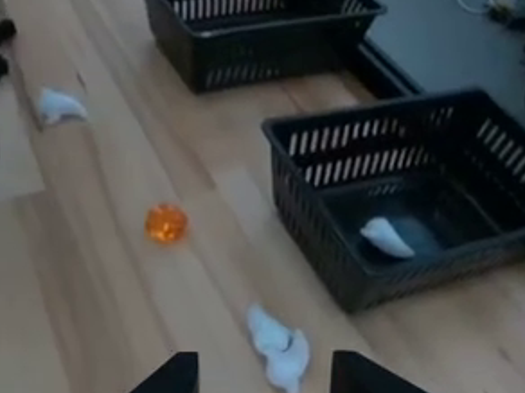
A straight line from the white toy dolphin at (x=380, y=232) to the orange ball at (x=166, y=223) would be twelve centimetres long.
